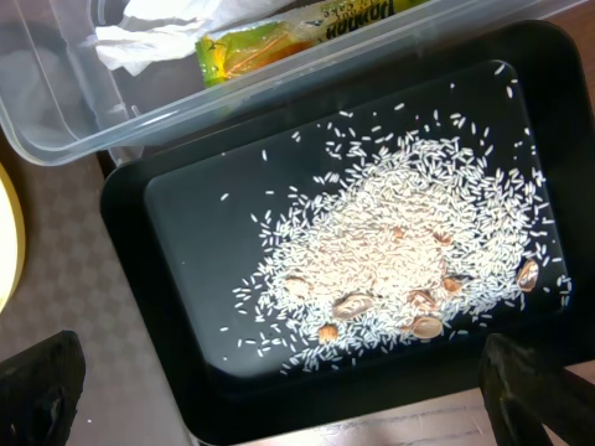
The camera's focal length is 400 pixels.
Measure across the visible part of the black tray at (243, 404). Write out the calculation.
Actual size ≈ 20.2 cm
Edges: (328, 86), (404, 403)
Size in the image = √((404 - 328)² + (403 - 86)²) = 326 px
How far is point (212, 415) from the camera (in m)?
0.273
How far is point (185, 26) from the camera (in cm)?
23.3
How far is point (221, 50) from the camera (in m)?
0.230
